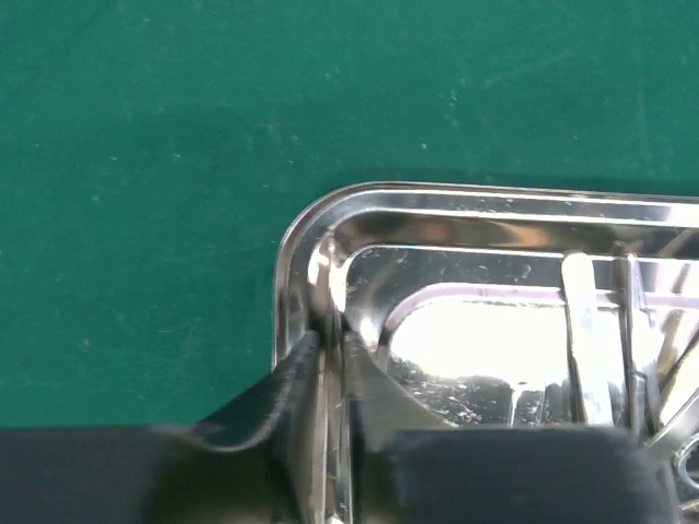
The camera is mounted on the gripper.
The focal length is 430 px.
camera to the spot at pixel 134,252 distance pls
14.9 centimetres

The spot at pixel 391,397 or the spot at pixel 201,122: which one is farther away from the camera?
the spot at pixel 201,122

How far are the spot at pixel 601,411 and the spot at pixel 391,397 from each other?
10.5 centimetres

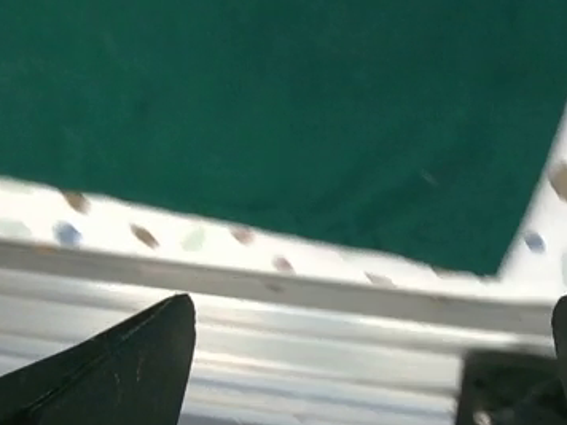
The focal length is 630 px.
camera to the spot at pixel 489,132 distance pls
23.6 centimetres

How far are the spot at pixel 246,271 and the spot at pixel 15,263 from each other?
12.7 centimetres

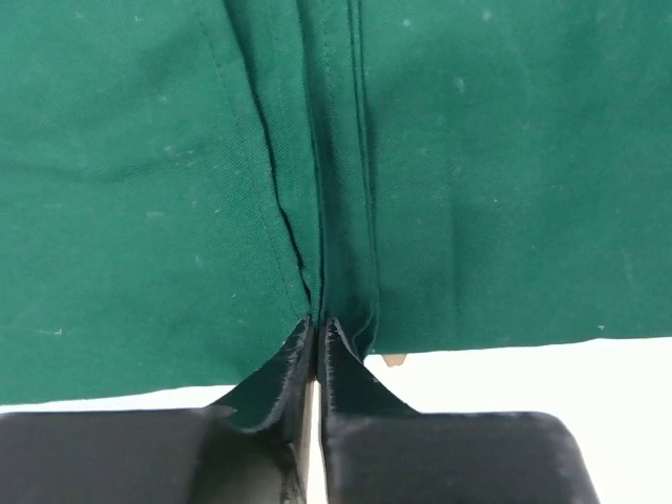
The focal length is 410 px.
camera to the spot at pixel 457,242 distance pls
13.4 centimetres

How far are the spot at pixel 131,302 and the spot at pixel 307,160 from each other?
8.6 centimetres

